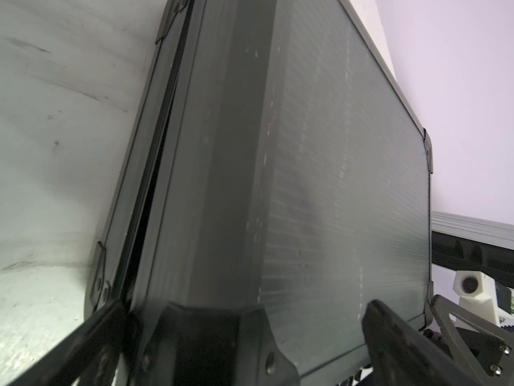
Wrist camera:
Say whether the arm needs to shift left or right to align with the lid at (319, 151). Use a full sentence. Relative to the gripper, the lid at (319, 151) is on the right.
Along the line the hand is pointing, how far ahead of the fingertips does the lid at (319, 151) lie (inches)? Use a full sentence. The forward offset of the lid at (319, 151) from the gripper's fingertips along the tool axis is 2.4 in.
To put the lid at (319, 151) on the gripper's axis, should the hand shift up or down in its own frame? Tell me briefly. It's up in the gripper's frame.
